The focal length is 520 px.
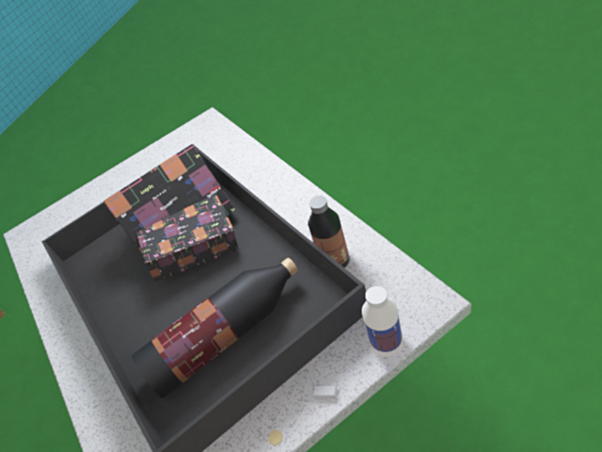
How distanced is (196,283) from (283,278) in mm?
208

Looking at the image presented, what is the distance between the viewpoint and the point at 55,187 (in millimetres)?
2544

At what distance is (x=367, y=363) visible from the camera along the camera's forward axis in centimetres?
82.2

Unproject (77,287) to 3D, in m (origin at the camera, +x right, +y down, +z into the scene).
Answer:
(-0.476, 0.131, 1.083)

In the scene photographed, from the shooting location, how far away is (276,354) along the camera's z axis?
30.82 inches

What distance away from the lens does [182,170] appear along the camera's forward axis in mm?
1039

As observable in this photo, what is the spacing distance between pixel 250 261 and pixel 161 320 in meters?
0.204

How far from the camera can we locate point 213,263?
1.039 meters

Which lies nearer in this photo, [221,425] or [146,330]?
[221,425]

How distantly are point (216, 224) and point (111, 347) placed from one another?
30.4 cm

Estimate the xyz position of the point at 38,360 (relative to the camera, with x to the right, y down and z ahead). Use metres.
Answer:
(-0.948, 0.483, 1.827)

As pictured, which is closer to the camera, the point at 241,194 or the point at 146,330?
the point at 146,330

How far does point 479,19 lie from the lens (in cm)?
265.7

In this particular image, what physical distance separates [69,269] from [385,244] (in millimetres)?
692

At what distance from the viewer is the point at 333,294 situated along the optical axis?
3.023 ft

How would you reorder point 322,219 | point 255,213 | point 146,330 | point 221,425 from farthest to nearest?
point 255,213 → point 146,330 → point 322,219 → point 221,425

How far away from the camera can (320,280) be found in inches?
37.37

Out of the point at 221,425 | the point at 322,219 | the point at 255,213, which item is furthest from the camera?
the point at 255,213

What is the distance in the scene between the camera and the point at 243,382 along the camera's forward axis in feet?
2.504

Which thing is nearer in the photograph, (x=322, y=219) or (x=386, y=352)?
(x=386, y=352)

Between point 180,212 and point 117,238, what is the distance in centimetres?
21.9

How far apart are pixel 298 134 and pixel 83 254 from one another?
1395mm

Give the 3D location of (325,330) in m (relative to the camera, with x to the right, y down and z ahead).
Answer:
(0.040, 0.167, 0.828)
